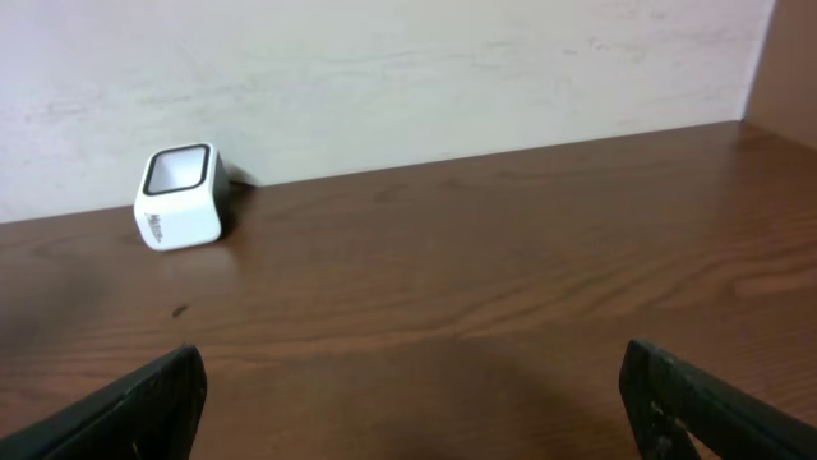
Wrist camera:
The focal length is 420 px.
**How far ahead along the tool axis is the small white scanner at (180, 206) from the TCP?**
13.9 in

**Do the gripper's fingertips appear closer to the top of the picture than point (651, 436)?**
yes

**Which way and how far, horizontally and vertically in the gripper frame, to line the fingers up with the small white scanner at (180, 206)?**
9.9 in left and 3.8 in down

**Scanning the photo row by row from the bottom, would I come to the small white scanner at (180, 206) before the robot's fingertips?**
no

